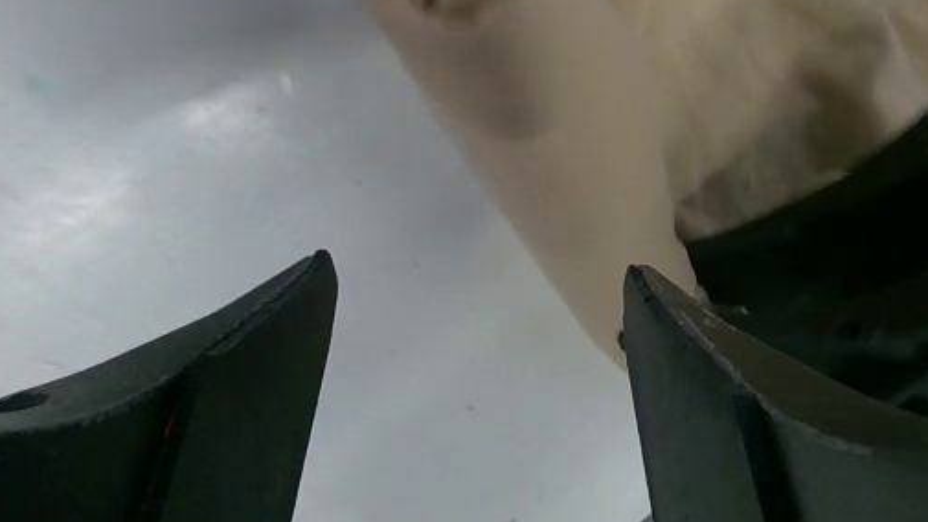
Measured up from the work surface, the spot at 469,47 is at 22 mm.
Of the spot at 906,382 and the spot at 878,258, the spot at 906,382 is higher.
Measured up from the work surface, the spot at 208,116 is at 0 mm.
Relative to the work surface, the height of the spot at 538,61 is 30 mm.
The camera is 199 mm above the work surface.
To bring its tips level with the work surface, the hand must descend 88 mm.
